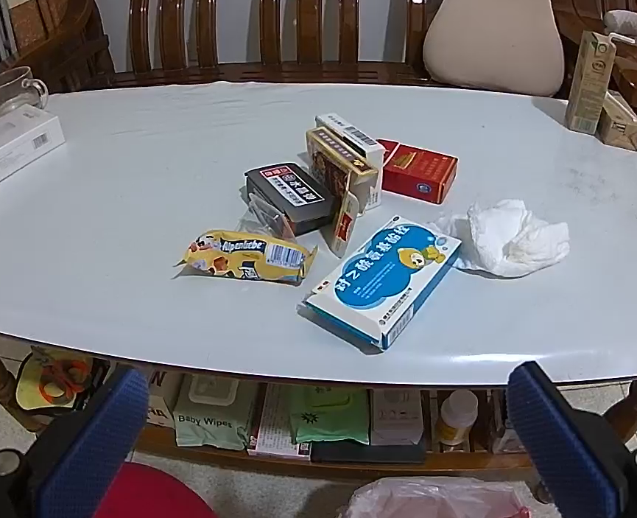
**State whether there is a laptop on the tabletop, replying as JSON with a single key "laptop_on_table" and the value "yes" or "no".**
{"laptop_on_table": "no"}

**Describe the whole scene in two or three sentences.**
A white-topped table holds a cluster of small boxes, a yellow packet and a crumpled white tissue, with more items near its far corners. A shelf beneath the tabletop is packed with things such as baby wipes, a green packet and a white bottle. Behind the table is a wooden slatted seat with a beige cushion on it.

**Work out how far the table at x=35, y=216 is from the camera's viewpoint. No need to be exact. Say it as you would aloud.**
forty-one centimetres

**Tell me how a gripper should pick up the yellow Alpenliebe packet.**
Gently, with a light pinch.

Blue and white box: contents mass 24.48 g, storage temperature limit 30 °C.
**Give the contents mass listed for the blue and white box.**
24.48 g

